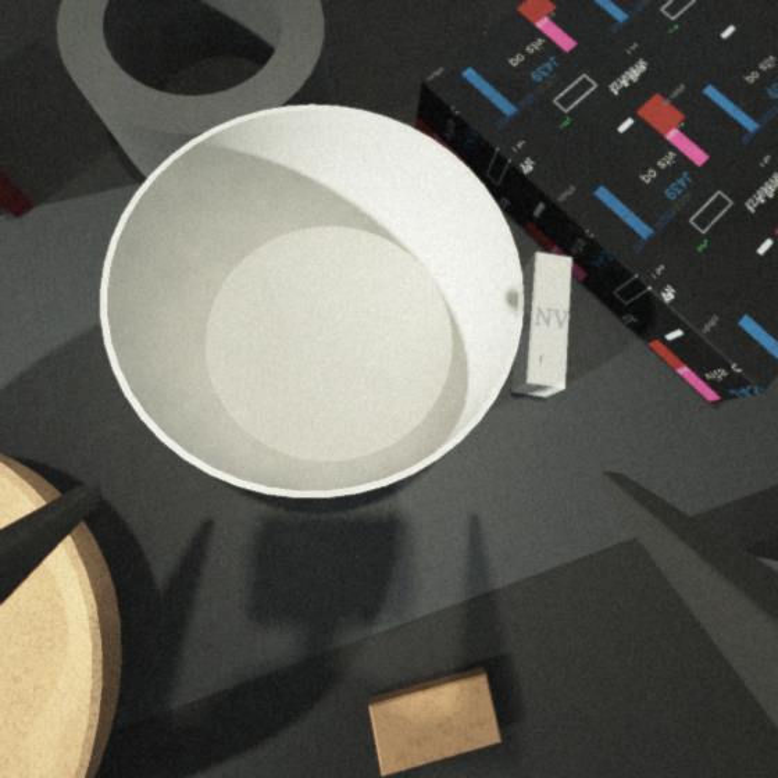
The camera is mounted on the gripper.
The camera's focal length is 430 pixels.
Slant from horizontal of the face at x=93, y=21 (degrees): 0°
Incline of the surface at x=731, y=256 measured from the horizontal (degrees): 0°
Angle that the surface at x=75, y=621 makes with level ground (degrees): 30°
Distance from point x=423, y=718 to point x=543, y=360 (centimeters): 16 cm
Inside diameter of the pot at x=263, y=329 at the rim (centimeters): 14 cm
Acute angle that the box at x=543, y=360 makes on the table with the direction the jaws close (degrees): 81°
